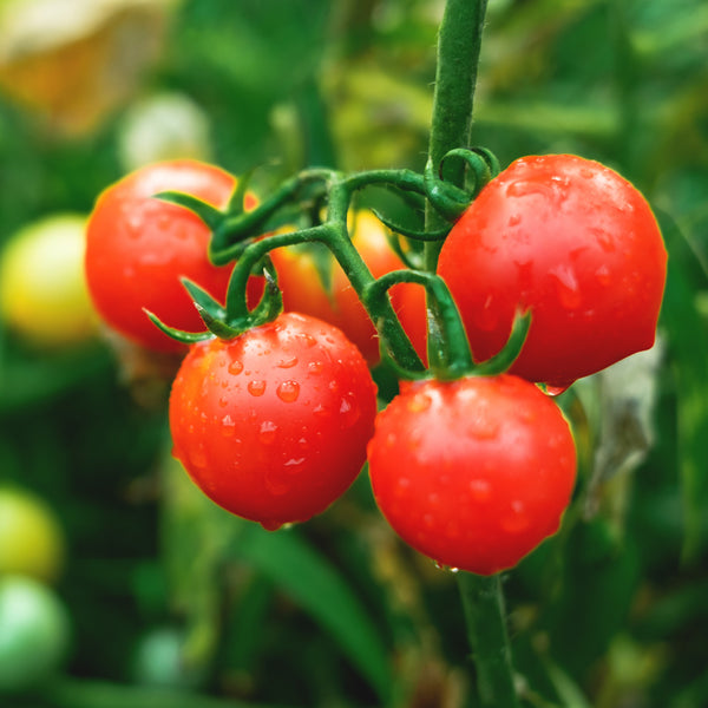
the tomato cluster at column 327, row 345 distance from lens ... 18.3 centimeters
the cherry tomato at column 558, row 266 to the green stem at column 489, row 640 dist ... 6.0 centimeters
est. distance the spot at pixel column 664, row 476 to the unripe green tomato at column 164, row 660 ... 14.7 centimeters
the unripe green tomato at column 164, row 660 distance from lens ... 35.5 centimeters
